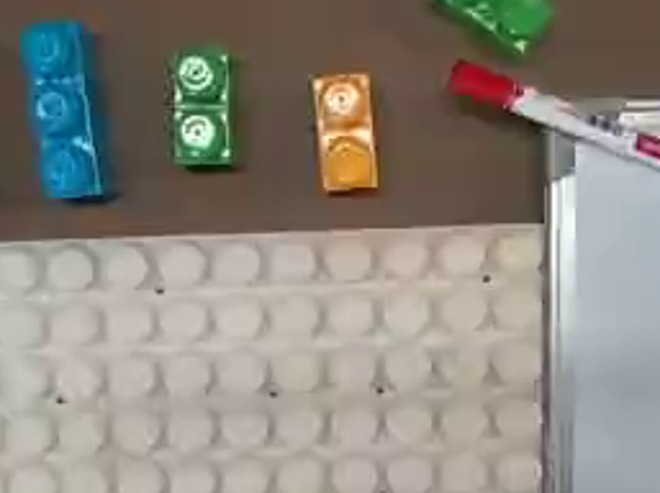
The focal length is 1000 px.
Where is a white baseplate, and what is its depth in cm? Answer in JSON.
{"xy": [229, 471], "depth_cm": 58.2}
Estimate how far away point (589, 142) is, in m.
0.55
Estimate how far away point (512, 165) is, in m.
0.58
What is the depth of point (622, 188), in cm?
56.0
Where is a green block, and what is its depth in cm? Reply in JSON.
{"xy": [496, 3], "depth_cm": 52.3}
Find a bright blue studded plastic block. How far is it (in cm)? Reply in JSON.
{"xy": [57, 52], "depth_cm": 52.8}
